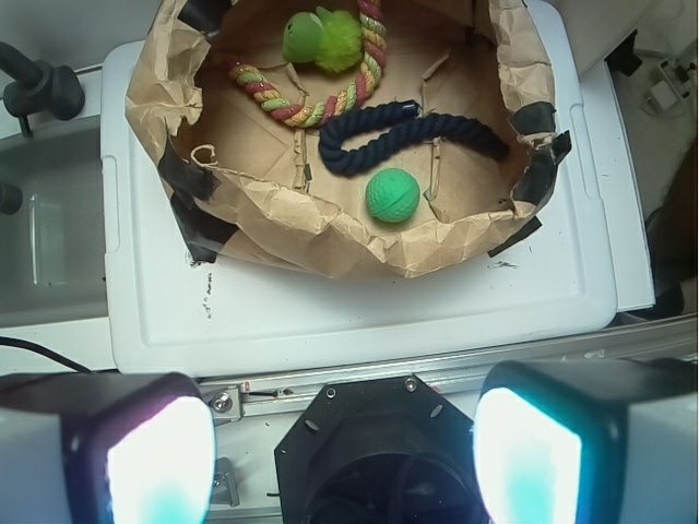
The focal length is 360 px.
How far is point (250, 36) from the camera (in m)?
0.294
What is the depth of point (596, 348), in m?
0.287
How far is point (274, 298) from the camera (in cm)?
29.4
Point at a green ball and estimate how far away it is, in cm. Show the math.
Pixel: (391, 190)
Edge pixels: (393, 168), (393, 222)
Apparent size = 222 - 168 = 54 px
Physical size ≈ 4.0 cm
Distance from the camera = focal length · physical size / apparent size = 360 · 4.0 / 54 = 26.7 cm
